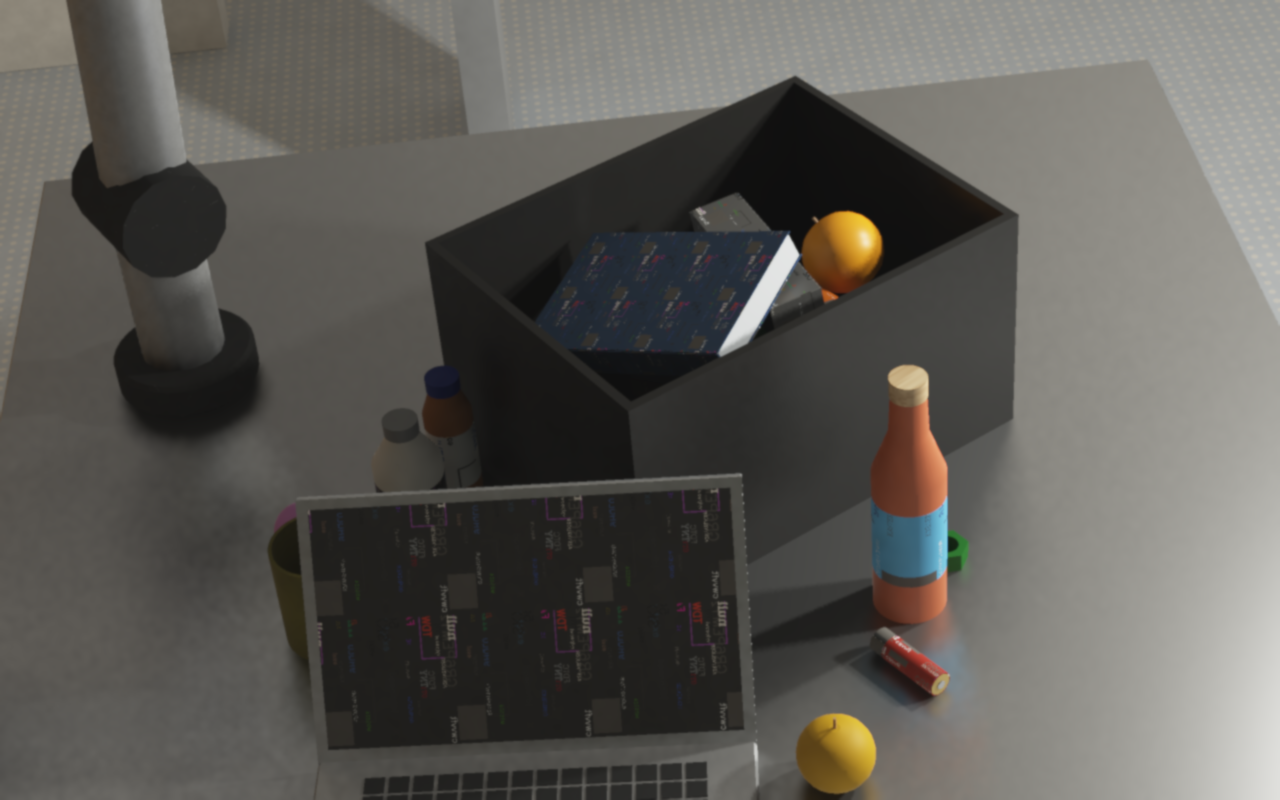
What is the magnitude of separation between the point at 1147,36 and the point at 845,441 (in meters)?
2.295

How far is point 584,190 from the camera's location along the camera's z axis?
84.43 inches

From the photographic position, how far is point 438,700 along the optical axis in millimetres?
1886

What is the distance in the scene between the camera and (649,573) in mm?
1863

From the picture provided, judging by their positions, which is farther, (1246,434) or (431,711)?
(1246,434)

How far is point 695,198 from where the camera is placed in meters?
2.231

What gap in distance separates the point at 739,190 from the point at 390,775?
67.4cm

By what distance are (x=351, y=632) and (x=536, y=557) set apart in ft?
0.508

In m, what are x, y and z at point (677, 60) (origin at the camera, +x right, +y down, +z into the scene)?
(0.064, -0.582, 4.197)

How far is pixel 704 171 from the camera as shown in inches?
87.44

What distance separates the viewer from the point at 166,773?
191.8 cm

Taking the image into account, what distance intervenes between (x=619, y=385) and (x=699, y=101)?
1.900 meters

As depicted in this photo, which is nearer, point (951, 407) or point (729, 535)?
point (729, 535)

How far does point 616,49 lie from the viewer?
13.914 feet

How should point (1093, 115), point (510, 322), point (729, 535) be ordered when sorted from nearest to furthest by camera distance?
point (729, 535)
point (510, 322)
point (1093, 115)

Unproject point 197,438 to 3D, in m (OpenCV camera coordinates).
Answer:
(-0.405, 0.035, 2.244)

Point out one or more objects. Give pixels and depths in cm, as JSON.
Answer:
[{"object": "battery", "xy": [909, 661], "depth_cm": 192.7}]

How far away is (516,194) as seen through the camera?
2.521m
